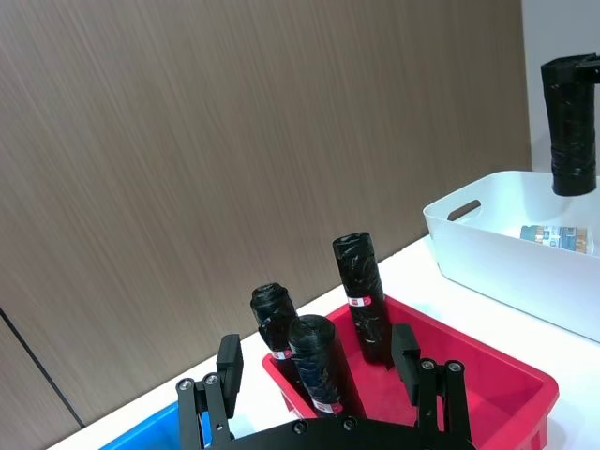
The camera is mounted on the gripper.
Estimate depth: the tub at (557, 238). Approx. 52.6 cm
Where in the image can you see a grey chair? No grey chair visible
